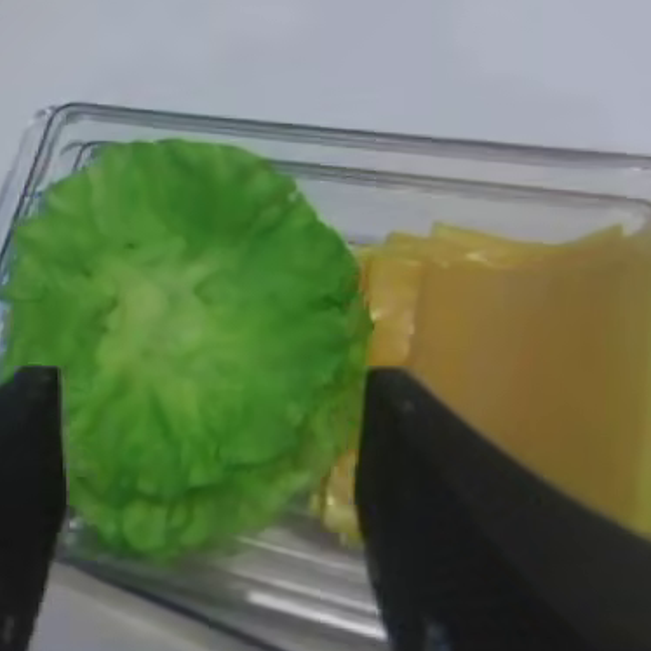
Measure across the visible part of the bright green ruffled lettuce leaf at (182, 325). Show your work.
Real span ≈ 12.6 cm
Endpoints: (95, 159), (280, 511)
Apparent span = √((280 - 95)² + (511 - 159)²) = 398 px
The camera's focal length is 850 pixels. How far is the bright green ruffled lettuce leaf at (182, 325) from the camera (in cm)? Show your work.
Depth = focal length × real span / apparent span = 850 × 12.6 / 398 = 26.9 cm
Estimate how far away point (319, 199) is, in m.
0.32
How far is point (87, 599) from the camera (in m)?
0.28
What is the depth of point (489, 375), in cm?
24.9
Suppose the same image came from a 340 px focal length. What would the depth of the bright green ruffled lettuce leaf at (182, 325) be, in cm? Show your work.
Depth = focal length × real span / apparent span = 340 × 12.6 / 398 = 10.8 cm
